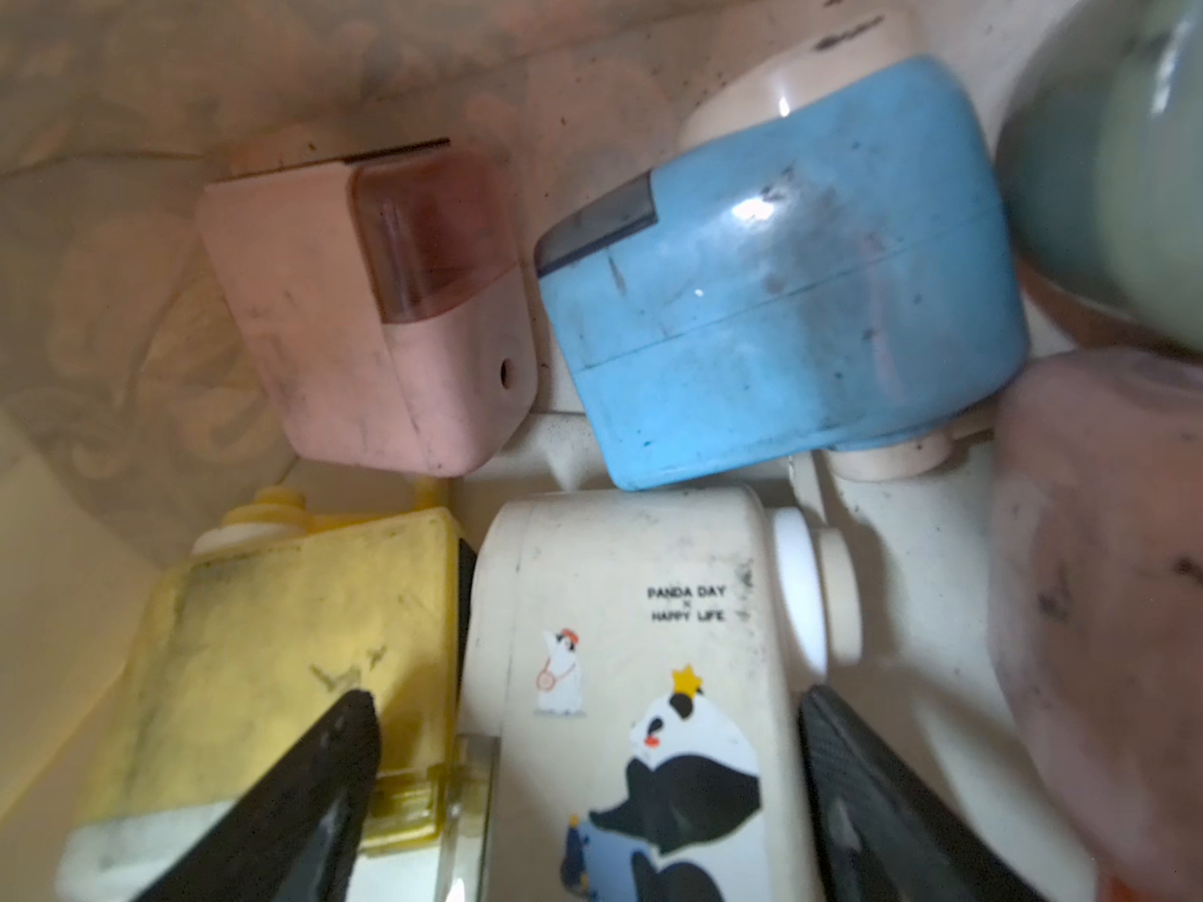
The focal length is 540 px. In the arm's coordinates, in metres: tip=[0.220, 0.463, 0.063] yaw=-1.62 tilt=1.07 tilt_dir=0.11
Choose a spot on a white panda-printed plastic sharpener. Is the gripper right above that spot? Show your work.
White panda-printed plastic sharpener: pixel (636, 609)
Spot straight below the gripper: (594, 720)
Error right in the picture ≈ 0.008 m
Error up in the picture ≈ 0.016 m
Picture right, in the arm's axes = (cos(yaw), sin(yaw)) = (cos(-1.62), sin(-1.62)) = (-0.049, -0.999)
Picture up, in the arm's axes = (-sin(yaw), cos(yaw)) = (0.999, -0.049)
Move = error right × picture right + error up × picture up = 0.008 × (-0.049, -0.999) + 0.016 × (0.999, -0.049) = (0.016, -0.009) m
Target = tip + move = (0.220, 0.463) + (0.016, -0.009) = (0.236, 0.454) m
Length of the move = √(0.016² + (-0.009)²) = 0.018 m
Lined up (within 0.02 m)? 0.018 < 0.02, so yes
